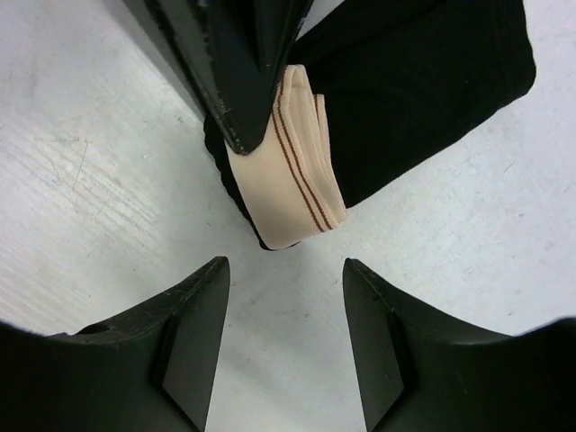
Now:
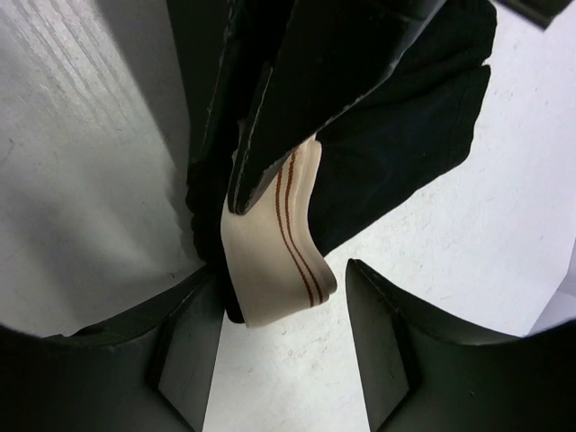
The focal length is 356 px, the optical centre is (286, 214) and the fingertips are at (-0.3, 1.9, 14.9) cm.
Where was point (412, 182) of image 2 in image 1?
[463, 116]
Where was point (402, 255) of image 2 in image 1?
[481, 202]
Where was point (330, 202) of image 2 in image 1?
[356, 145]
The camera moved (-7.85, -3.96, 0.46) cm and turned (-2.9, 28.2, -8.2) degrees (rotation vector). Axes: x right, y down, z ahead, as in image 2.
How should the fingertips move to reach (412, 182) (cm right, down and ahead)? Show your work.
Match in image 1: (463, 116)
Lens distortion: small
With the camera's turn undone = (463, 116) rotated by (2.9, -28.2, 8.2) degrees = (288, 120)
Shift in x = 288 - 412 = -124 px
Pixels from centre = 288 - 286 = 2 px
Depth = (focal length * move right - pixels from centre * move ahead) / shift = (356 * (-7.85) - 2 * 0.46) / (-124) = (-2794.6 - 0.92) / (-124) = -2795.52 / (-124) = 22.5 cm
Right of the camera = (x - centre x) * depth / focal length = (412 - 286) * 22.5 / 356 = 8.0 cm
Down from the camera = (y - centre y) * depth / focal length = (182 - 214) * 22.5 / 356 = -2.0 cm
Offset = (right, down, depth) - fingertips = (8.0, -2.0, 22.5) - (-0.3, 1.9, 14.9) = (8.3, -3.9, 7.6) cm
Between the fingers? no
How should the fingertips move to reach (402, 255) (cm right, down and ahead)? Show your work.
Match in image 1: (481, 202)
Lens distortion: small
With the camera's turn undone = (481, 202) rotated by (2.9, -28.2, 8.2) degrees = (291, 199)
Shift in x = 291 - 402 = -111 px
Pixels from centre = 291 - 286 = 5 px
Depth = (focal length * move right - pixels from centre * move ahead) / shift = (356 * (-7.85) - 5 * 0.46) / (-111) = (-2794.6 - 2.3) / (-111) = -2796.9 / (-111) = 25.2 cm
Right of the camera = (x - centre x) * depth / focal length = (402 - 286) * 25.2 / 356 = 8.2 cm
Down from the camera = (y - centre y) * depth / focal length = (255 - 214) * 25.2 / 356 = 2.9 cm
Offset = (right, down, depth) - fingertips = (8.2, 2.9, 25.2) - (-0.3, 1.9, 14.9) = (8.5, 1.0, 10.3) cm
Between the fingers? no
